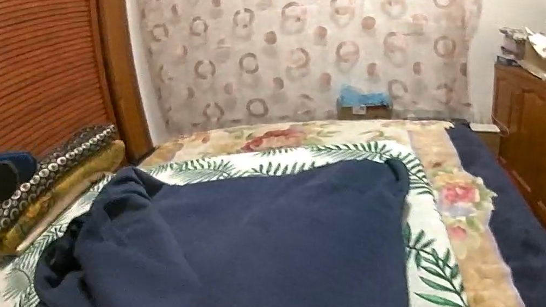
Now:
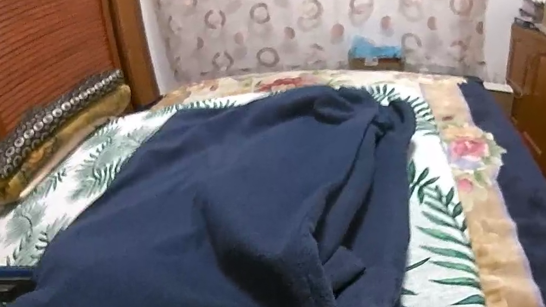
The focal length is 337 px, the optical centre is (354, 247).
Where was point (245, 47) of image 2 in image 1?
[235, 98]
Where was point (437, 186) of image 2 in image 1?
[433, 249]
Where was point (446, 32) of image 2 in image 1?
[431, 76]
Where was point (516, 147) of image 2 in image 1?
[506, 188]
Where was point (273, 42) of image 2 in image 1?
[262, 93]
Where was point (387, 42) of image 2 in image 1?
[374, 89]
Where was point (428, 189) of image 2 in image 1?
[424, 253]
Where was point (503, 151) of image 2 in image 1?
[494, 195]
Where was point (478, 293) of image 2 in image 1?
out of view
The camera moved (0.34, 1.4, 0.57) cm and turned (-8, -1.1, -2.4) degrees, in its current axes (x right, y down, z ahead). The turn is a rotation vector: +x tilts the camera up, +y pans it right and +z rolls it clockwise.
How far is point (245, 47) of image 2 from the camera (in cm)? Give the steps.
In image 1: (235, 98)
Lens distortion: too large to triangulate
Depth ≈ 184.9 cm
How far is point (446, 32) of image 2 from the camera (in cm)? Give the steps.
In image 1: (431, 76)
Lens distortion: too large to triangulate
Depth ≈ 170.7 cm
